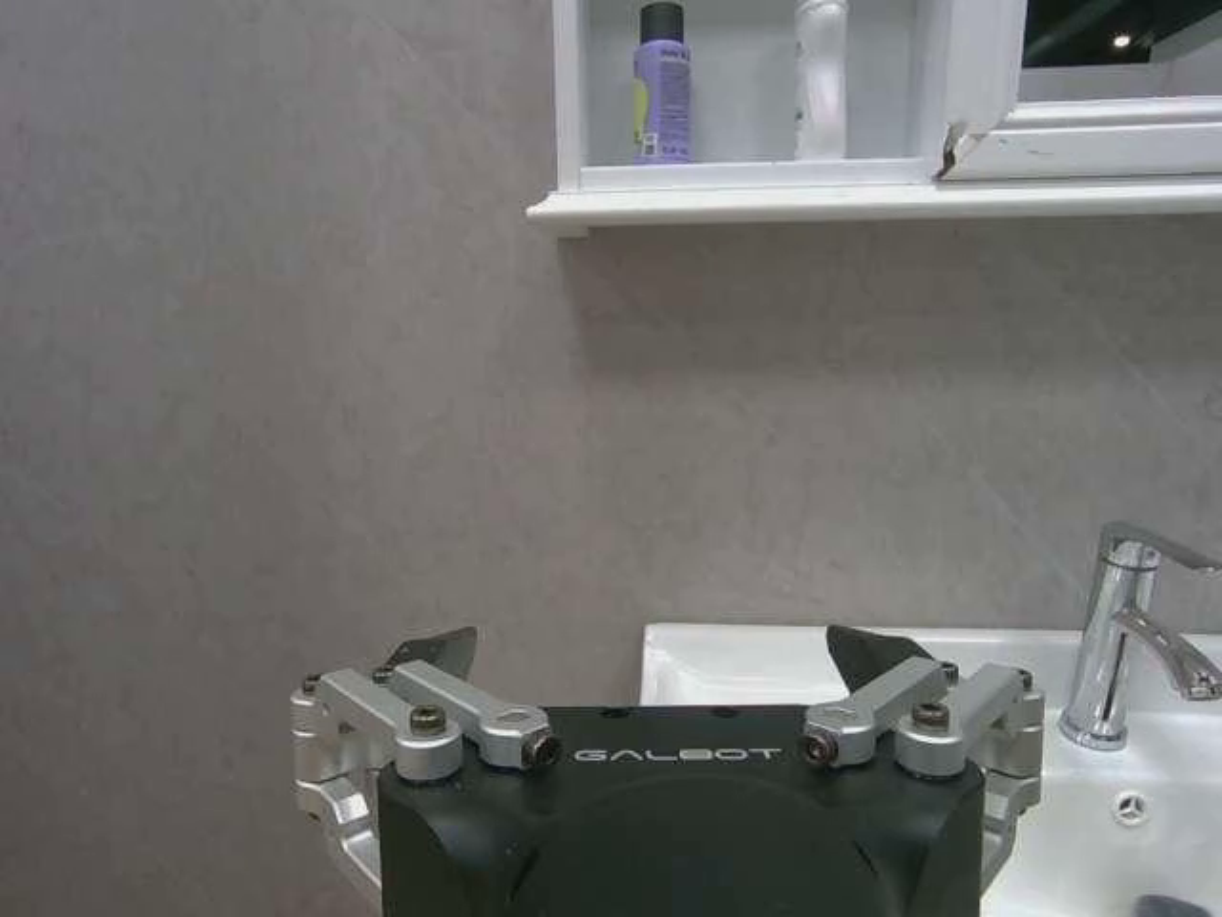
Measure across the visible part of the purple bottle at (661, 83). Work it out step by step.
Physical size ≈ 4.2 cm
Opposite edges: (634, 83), (690, 83)
Apparent size = 690 − 634 = 56 px
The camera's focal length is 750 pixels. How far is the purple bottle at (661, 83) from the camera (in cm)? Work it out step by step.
Depth = focal length × physical size / apparent size = 750 × 4.2 / 56 = 56.2 cm
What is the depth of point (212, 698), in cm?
81.1
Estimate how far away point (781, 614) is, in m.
0.73
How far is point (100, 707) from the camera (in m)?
0.83
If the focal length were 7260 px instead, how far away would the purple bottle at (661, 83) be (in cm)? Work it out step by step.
Depth = focal length × physical size / apparent size = 7260 × 4.2 / 56 = 544.5 cm
